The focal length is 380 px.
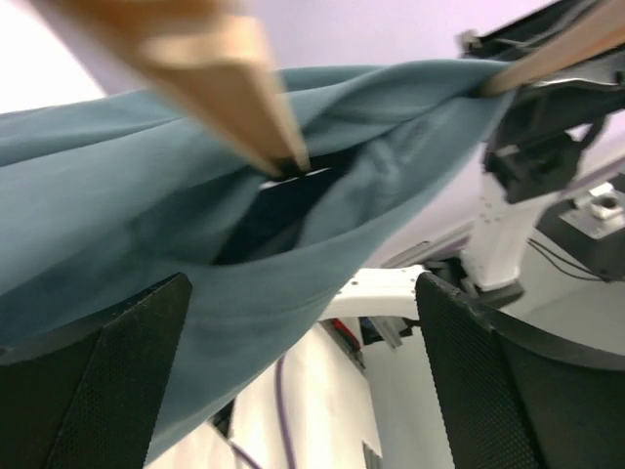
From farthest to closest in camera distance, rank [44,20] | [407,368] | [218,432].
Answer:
[407,368], [44,20], [218,432]

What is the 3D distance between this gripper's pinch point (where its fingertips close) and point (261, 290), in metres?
0.015

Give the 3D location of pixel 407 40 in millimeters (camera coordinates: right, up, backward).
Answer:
(141, 312, -599)

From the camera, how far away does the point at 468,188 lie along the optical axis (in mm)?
730

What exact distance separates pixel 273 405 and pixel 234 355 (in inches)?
17.68

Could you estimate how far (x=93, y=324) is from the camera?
0.094 meters

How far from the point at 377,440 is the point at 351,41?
822mm

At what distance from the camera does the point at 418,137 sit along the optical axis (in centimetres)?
16.1

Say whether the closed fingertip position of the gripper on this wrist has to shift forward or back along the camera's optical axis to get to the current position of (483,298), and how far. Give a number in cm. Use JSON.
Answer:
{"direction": "forward", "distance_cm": 35.6}

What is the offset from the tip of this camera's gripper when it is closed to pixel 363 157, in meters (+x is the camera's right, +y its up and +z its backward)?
(0.027, 0.058, -0.014)

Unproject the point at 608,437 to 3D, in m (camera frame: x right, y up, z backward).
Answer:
(0.044, -0.030, -0.057)

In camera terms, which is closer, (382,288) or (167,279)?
(167,279)

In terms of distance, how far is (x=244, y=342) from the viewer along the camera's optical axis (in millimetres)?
155

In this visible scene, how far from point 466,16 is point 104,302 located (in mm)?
655

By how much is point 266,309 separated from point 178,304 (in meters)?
0.034

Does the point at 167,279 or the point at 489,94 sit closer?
the point at 167,279

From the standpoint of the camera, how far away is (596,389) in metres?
0.055

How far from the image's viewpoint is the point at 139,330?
0.353 ft

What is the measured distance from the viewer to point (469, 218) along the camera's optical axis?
764mm

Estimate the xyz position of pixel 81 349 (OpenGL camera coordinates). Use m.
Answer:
(-0.051, -0.024, -0.082)

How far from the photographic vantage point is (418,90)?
0.159 meters

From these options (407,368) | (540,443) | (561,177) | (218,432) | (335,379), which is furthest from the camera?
(407,368)

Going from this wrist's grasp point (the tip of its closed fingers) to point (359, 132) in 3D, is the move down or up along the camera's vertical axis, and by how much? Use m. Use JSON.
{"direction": "up", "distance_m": 0.068}

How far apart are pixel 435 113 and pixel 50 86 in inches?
20.30

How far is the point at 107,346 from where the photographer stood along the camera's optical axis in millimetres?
92

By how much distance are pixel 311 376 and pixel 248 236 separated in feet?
2.005

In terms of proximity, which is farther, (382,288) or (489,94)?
(382,288)
